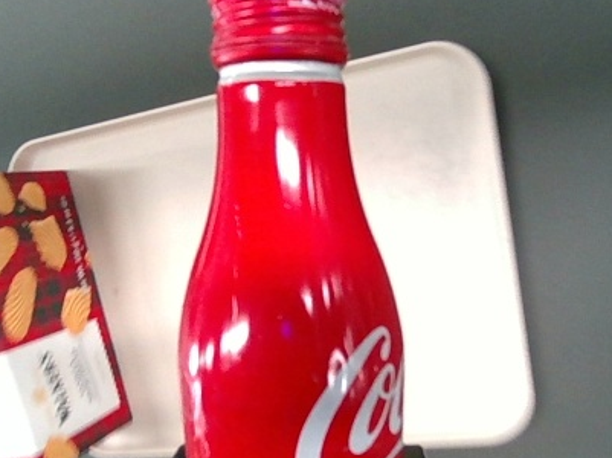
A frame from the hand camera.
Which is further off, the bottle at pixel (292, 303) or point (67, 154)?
Point (67, 154), I'd say.
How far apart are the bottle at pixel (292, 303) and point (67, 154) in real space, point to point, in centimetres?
It comes to 40.2 centimetres.
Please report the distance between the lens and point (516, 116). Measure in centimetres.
36.5 centimetres from the camera.
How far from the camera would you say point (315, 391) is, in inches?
Its depth is about 4.3 inches.
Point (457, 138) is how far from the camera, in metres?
Estimated at 0.374 metres.
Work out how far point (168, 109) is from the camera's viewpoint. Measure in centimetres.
It's 43.3 centimetres away.
